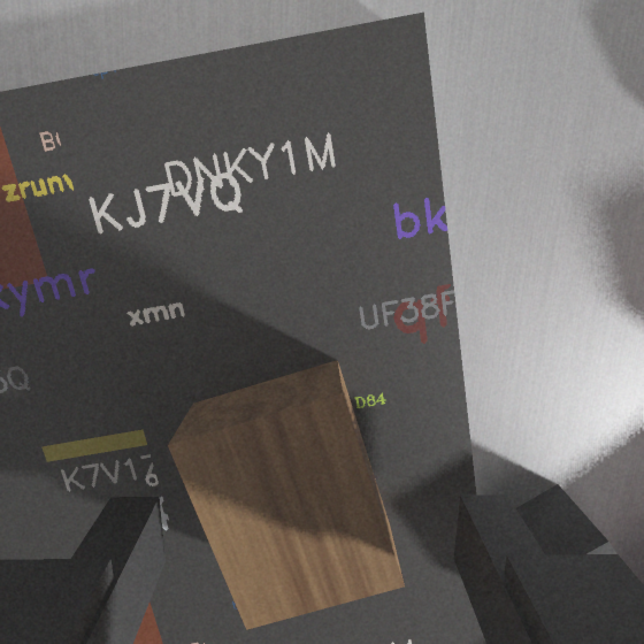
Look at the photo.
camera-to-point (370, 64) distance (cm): 10.6
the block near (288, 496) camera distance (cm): 10.5
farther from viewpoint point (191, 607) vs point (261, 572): point (191, 607)
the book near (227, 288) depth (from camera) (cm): 11.7
